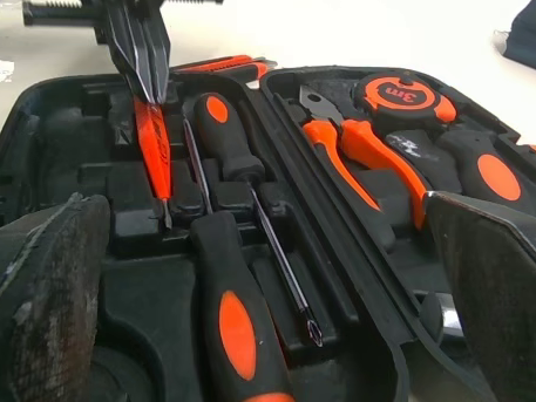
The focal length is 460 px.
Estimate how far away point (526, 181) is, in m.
0.247
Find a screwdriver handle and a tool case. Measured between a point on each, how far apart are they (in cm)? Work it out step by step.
Screwdriver handle: at (219, 125), depth ~ 26.3 cm
Tool case: at (373, 286), depth ~ 17.6 cm
Difference across the image ~ 9.3 cm
Depth difference = 26.3 - 17.6 = 8.7 cm
Distance = sqrt(difference across the image**2 + depth difference**2) = sqrt(9.3**2 + 8.7**2) = 12.7 cm
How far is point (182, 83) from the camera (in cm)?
31.0
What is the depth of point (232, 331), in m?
0.156
